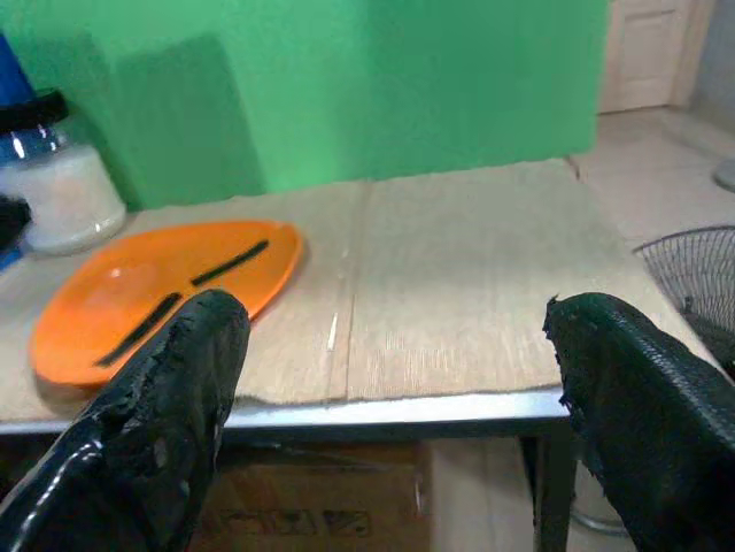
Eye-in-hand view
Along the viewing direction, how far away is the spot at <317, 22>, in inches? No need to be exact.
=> The spot at <317, 22> has a depth from the camera of 19 inches.
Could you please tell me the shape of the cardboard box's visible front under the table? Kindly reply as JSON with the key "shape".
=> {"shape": "rectangular"}
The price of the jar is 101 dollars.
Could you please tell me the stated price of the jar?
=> 101 dollars
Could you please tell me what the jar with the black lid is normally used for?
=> It is normally used for storing things inside a closed container.
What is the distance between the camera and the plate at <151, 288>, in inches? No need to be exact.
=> The plate at <151, 288> is at a depth of 17 inches.
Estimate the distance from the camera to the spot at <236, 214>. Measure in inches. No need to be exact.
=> The depth at the spot at <236, 214> is 22 inches.
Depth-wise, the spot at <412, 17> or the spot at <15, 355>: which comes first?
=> Out of the spot at <412, 17> and the spot at <15, 355>, closest to the camera is the spot at <15, 355>.
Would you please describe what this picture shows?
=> Two black gripper fingers reach over a cardboard-covered table holding an orange plate-like object with two dark strips on it and a clear jar with a black lid, in front of a green panel.
